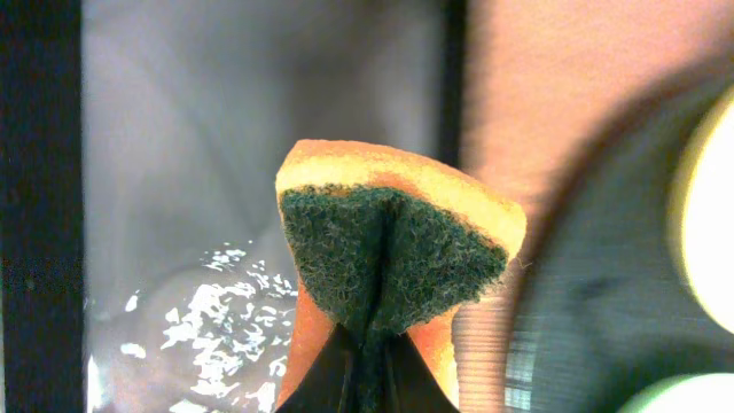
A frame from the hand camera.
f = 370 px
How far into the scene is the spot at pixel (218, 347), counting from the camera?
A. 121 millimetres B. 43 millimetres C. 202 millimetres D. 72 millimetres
C
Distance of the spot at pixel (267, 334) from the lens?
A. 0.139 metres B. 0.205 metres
B
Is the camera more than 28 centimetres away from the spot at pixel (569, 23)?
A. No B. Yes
A
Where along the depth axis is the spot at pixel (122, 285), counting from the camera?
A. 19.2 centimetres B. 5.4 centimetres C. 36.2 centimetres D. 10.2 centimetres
A
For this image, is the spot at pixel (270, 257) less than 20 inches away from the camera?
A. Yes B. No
A
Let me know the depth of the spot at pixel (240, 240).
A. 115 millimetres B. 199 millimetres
B
